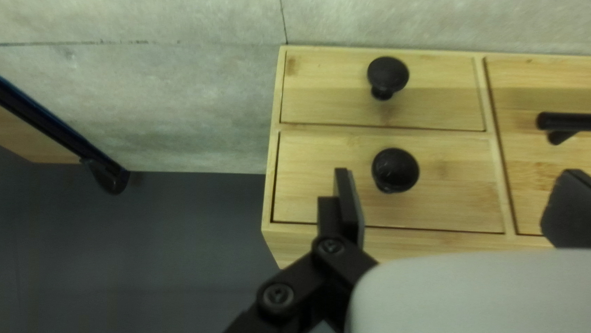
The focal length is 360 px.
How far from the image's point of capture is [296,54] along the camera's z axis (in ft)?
0.97

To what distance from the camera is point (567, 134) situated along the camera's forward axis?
0.800 feet

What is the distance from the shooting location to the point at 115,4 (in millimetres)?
279

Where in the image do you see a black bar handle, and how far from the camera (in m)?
(579,122), 0.230 m

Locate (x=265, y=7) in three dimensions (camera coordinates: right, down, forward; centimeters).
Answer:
(-2.3, -12.0, 27.1)

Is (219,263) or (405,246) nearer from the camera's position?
(405,246)

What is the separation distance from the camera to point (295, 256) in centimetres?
31.4

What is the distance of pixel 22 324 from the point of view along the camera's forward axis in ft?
1.92

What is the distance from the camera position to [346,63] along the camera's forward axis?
289 mm

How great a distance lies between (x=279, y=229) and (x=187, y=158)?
0.35 m

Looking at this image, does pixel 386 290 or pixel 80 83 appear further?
pixel 80 83

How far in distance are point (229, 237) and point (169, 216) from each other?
115 millimetres

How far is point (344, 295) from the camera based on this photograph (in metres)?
0.11

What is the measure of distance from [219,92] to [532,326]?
357 mm

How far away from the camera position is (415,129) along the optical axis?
263 millimetres

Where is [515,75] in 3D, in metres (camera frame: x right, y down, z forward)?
(0.177, -0.073, 0.281)

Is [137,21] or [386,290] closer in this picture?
[386,290]
